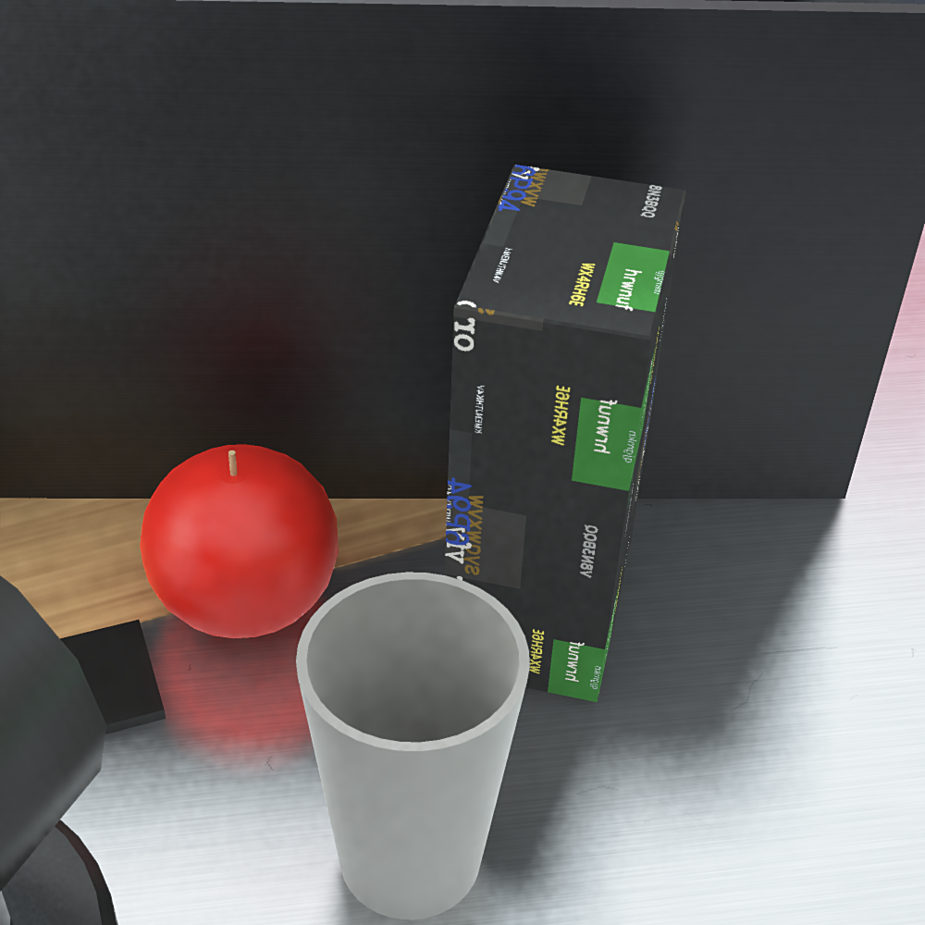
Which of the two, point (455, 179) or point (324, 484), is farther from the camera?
point (324, 484)

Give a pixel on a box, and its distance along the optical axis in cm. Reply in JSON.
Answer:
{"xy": [558, 407], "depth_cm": 44.1}

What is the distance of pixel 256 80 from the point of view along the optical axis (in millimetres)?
478

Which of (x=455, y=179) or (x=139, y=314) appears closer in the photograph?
(x=455, y=179)

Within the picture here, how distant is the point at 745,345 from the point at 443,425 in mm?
125

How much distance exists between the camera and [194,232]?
517mm

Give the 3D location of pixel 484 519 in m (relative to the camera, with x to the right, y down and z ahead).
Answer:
(0.007, 0.019, 0.480)

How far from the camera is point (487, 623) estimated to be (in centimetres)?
43.0

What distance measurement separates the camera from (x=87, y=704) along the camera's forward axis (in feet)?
1.201

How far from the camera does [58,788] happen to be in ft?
1.194

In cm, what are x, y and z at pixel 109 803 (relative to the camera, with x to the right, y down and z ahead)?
(-12.2, 11.7, 48.9)

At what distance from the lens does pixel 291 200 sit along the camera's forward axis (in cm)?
50.9

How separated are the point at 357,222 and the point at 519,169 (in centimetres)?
6.6

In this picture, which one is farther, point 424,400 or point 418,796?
point 424,400

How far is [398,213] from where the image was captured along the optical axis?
514 millimetres

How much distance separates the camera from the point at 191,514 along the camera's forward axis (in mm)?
506

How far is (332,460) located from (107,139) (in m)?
0.165
